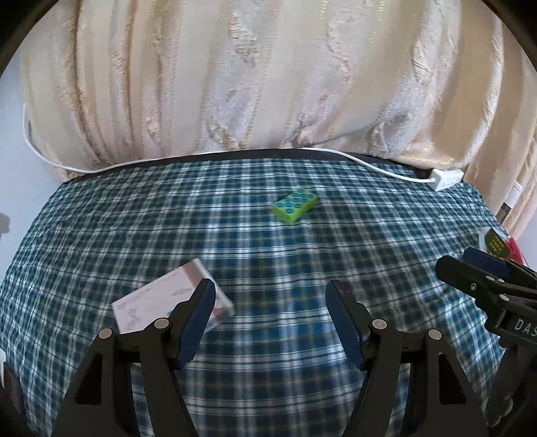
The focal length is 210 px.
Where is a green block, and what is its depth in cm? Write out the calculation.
Pixel: (289, 208)
Opposite edges: (287, 195), (303, 215)
Apparent span = √((303 - 287)² + (215 - 195)²) = 26 px
Real span ≈ 3.4 cm
Depth = focal length · real span / apparent span = 210 · 3.4 / 26 = 27.5 cm
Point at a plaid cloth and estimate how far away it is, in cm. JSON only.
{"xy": [273, 370], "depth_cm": 13.5}
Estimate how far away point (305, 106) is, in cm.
32.9
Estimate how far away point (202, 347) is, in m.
0.145
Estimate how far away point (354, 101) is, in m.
0.305
